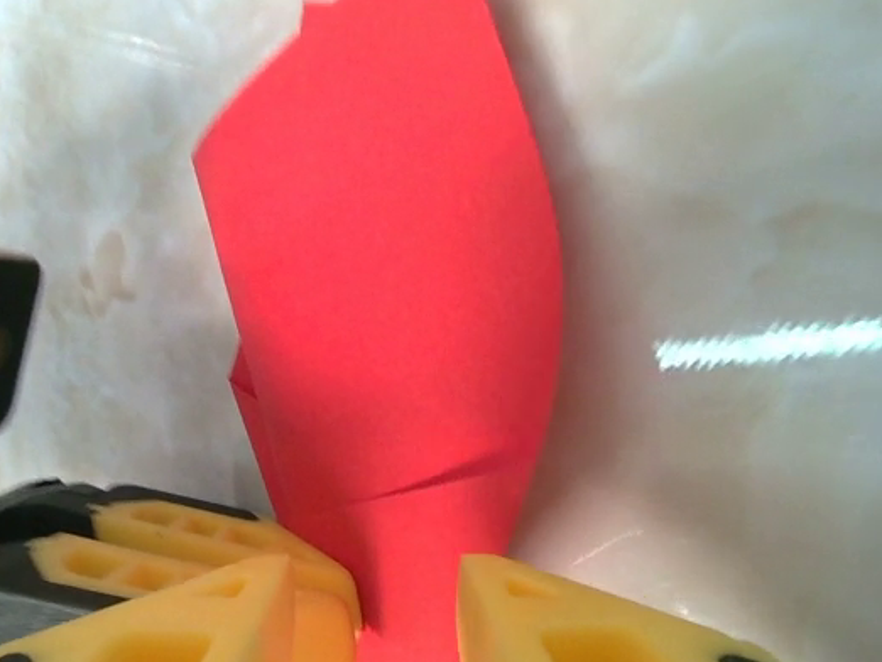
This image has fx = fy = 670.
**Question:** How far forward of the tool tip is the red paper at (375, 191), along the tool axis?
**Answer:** approx. 6.2 cm

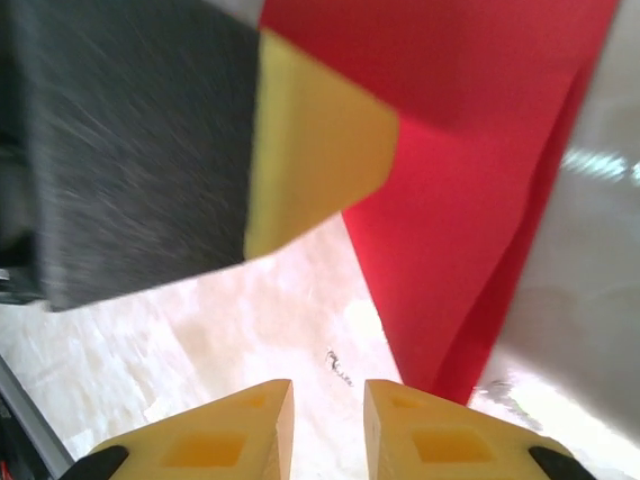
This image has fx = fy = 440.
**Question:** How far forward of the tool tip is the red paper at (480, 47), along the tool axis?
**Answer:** approx. 3.9 cm

